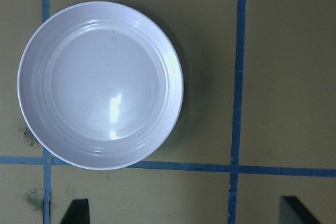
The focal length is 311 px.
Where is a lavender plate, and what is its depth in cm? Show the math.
Pixel: (100, 85)
Endpoints: (100, 1), (100, 169)
Span in pixels = 169 − 1 = 168 px
True span ≈ 20.1 cm
Distance from the camera = focal length × true span ÷ span in pixels = 311 × 20.1 ÷ 168 = 37.2 cm
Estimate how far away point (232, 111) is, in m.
0.386
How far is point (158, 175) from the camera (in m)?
0.398
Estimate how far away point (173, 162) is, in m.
0.396
